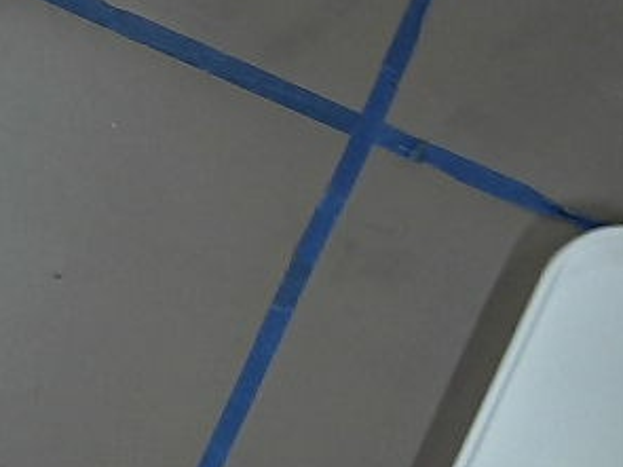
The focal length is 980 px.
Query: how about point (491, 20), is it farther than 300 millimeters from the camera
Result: Yes
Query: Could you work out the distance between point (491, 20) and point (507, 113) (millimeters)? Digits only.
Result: 39
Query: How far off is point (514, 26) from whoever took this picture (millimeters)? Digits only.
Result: 404
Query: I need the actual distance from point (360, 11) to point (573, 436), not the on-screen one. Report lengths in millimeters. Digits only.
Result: 200
